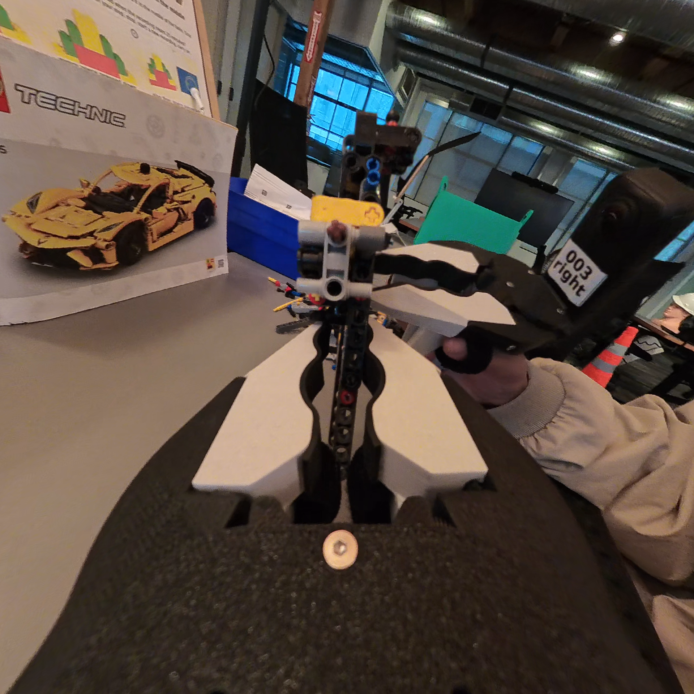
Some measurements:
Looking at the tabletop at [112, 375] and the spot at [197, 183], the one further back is the spot at [197, 183].
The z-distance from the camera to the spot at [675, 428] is 26.9cm.
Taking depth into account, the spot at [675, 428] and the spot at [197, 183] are 56.2cm apart.
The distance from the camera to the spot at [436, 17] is 392.3cm.
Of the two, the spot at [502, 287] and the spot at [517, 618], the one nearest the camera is the spot at [517, 618].
